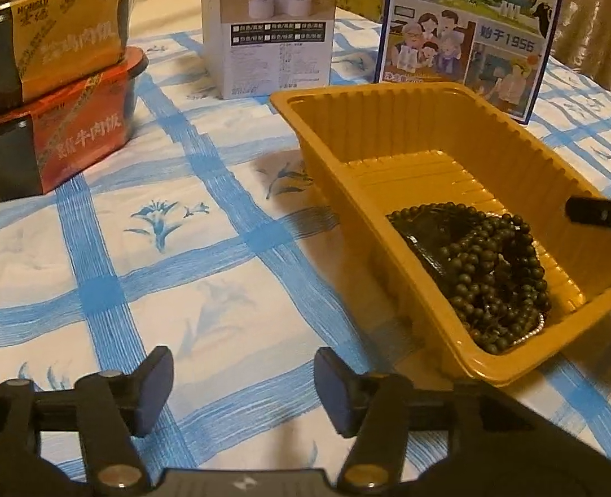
### Distance between the white box at (271,18) and the yellow plastic tray at (424,92) please
a) 7.1 inches b) 3.7 inches
a

### Tell me the distance from the viewpoint to the yellow plastic tray at (424,92).
a) 14.5 inches b) 21.6 inches c) 32.0 inches d) 47.6 inches
a

### From the camera's viewpoint, is the white box at (271,18) closer in than the spot at pixel (16,176)?
a) No b) Yes
a

### What's farther from the viewpoint: the blue milk carton at (470,1) or the spot at pixel (255,197)?
a) the blue milk carton at (470,1) b) the spot at pixel (255,197)
a

### Give the depth of the spot at pixel (62,21) relative to the camera.
a) 27.9 inches b) 13.6 inches c) 9.5 inches d) 19.5 inches
c

### Estimate depth: the spot at pixel (265,117).
a) 16.7 inches b) 54.1 inches c) 30.1 inches
a

### Give me the depth of the spot at pixel (353,95).
a) 23.8 inches b) 13.5 inches
b

